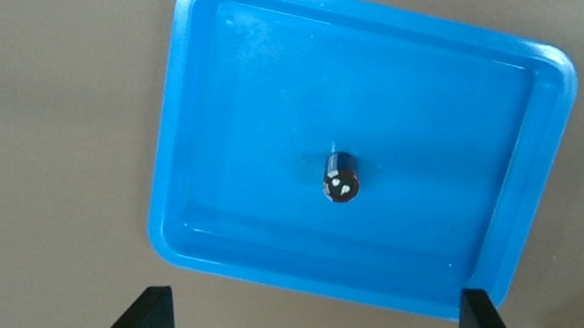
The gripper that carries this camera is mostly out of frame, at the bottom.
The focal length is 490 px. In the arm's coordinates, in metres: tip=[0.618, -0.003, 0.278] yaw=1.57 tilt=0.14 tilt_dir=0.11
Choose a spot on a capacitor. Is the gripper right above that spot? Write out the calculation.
Capacitor: at (342, 176)
Going straight down, the gripper lands at: (330, 130)
Gap right in the image: about 0.010 m
Gap up in the image: about -0.027 m
Image right, in the arm's axes = (cos(yaw), sin(yaw)) = (cos(1.57), sin(1.57)) = (0.001, 1.000)
Image up, in the arm's axes = (-sin(yaw), cos(yaw)) = (-1.000, 0.001)
Move = gap right * image right + gap up * image up = 0.010 * (0.001, 1.000) + (-0.027) * (-1.000, 0.001) = (0.027, 0.010) m
Target = tip + move = (0.618, -0.003) + (0.027, 0.010) = (0.645, 0.007) m
Distance to move = sqrt(0.027^2 + 0.010^2) = 0.029 m
Lined up (within 0.02 m)? 0.029 >= 0.02, so no
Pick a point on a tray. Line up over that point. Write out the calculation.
Tray: at (231, 25)
Going straight down, the gripper lands at: (330, 130)
Gap right in the image: about -0.081 m
Gap up in the image: about 0.094 m
Image right, in the arm's axes = (cos(yaw), sin(yaw)) = (cos(1.57), sin(1.57)) = (0.001, 1.000)
Image up, in the arm's axes = (-sin(yaw), cos(yaw)) = (-1.000, 0.001)
Move = gap right * image right + gap up * image up = -0.081 * (0.001, 1.000) + 0.094 * (-1.000, 0.001) = (-0.094, -0.081) m
Target = tip + move = (0.618, -0.003) + (-0.094, -0.081) = (0.524, -0.084) m
Distance to move = sqrt((-0.094)^2 + (-0.081)^2) = 0.124 m
Lined up already (within 0.02 m)? 0.124 >= 0.02, so no
